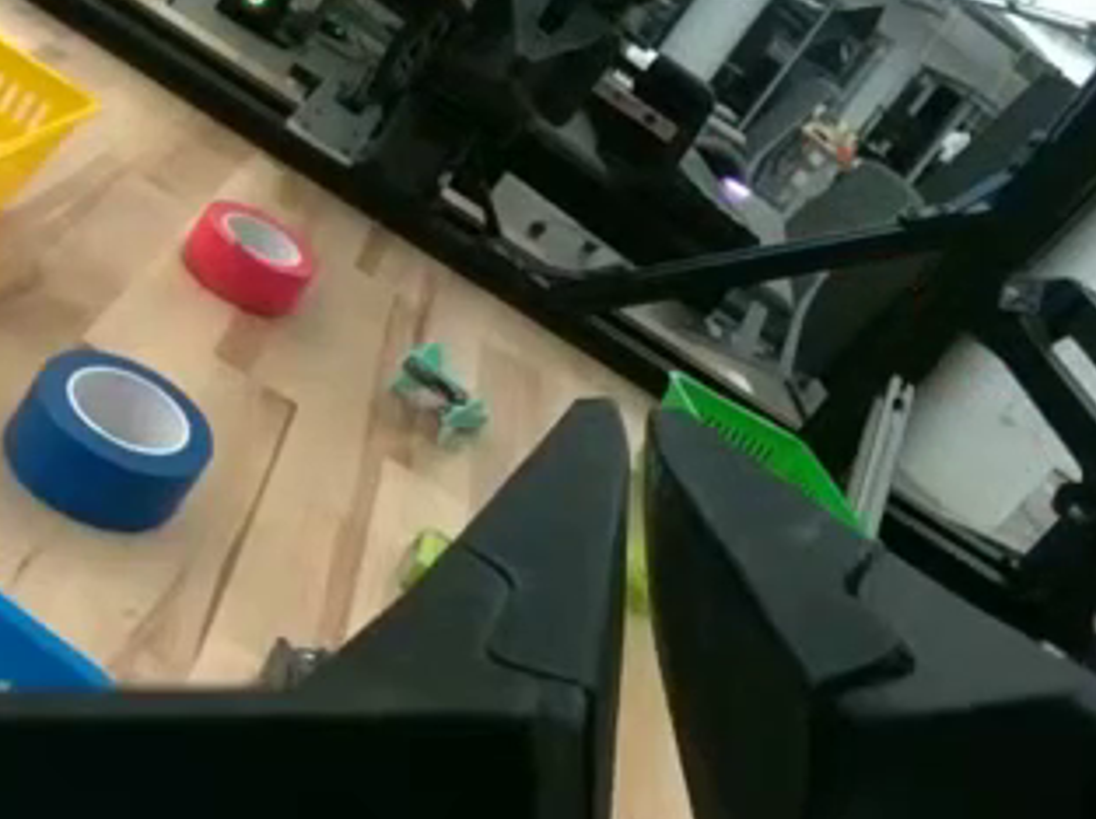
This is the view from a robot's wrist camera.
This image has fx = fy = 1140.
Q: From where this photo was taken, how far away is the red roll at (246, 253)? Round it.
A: It's roughly 0.60 metres from the lens.
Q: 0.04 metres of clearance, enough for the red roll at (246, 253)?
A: Nope
